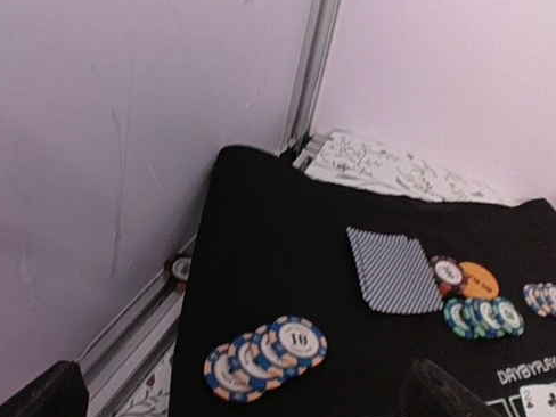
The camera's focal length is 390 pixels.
I'd like the distance from the camera to pixel 351,142. (Unit: inches) Pixel 351,142 sits about 20.2 inches away.
I'd like the distance from the camera to pixel 238,237. (Unit: inches) Pixel 238,237 sits about 11.4 inches away.
I'd like the distance from the camera to pixel 9,190. (Unit: inches) Pixel 9,190 sits about 5.7 inches away.
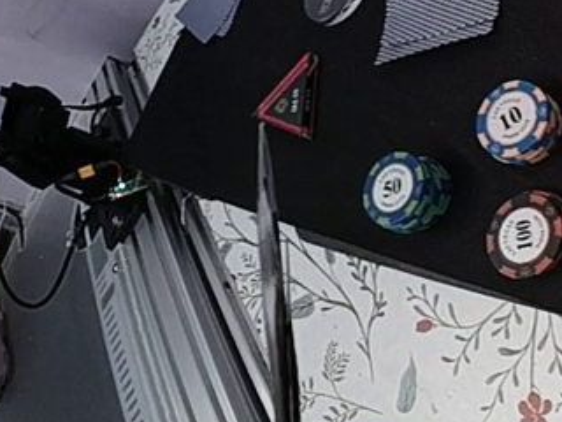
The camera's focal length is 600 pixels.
I'd like the distance from the camera to pixel 406,127. (Unit: inches) Pixel 406,127 sits about 13.7 inches away.
I'd like the distance from the camera to pixel 60,322. (Unit: inches) Pixel 60,322 sits about 25.6 inches away.
I'd like the distance from the camera to pixel 383,354. (Unit: inches) Pixel 383,354 sits about 12.5 inches away.
